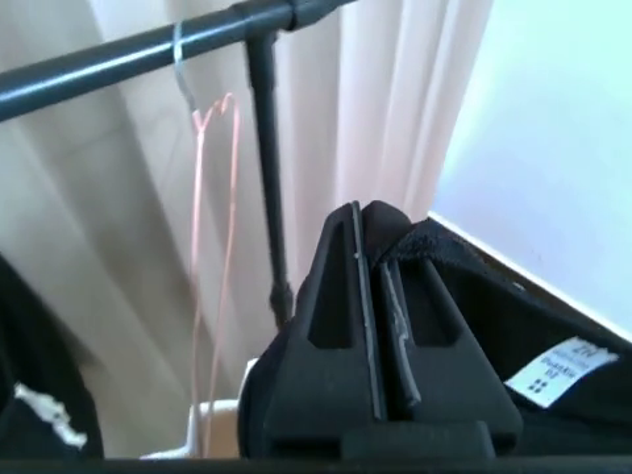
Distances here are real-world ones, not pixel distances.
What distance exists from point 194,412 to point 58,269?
2.519ft

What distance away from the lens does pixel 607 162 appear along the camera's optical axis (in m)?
1.139

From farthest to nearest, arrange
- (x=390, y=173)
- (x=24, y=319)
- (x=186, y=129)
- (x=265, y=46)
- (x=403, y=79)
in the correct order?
(x=390, y=173), (x=403, y=79), (x=186, y=129), (x=24, y=319), (x=265, y=46)

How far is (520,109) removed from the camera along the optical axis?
123.6 centimetres

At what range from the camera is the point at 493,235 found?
5.124ft

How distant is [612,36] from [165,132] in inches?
40.90

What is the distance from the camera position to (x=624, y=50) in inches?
38.67

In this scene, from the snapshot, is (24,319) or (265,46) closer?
(265,46)

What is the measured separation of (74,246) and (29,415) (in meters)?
0.325

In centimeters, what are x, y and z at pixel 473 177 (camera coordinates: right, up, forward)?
(54.9, 20.9, 148.3)

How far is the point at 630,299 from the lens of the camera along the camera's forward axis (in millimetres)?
1302

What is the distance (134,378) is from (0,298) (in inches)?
18.43

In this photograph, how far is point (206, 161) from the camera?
2.527ft

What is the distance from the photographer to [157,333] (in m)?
0.959

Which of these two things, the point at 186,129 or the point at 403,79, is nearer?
the point at 186,129

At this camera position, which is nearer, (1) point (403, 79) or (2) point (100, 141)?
(2) point (100, 141)

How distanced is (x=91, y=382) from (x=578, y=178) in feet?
4.335

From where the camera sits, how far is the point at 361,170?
109.2cm

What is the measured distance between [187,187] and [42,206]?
0.687ft

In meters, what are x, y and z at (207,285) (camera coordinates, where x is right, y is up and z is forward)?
(-0.229, -0.102, 0.923)

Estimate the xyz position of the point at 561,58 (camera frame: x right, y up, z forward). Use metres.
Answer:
(0.638, 0.464, 1.088)

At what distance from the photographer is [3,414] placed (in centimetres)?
34.5

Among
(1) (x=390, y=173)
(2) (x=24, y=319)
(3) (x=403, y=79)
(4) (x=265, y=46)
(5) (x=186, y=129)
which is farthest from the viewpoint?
(1) (x=390, y=173)
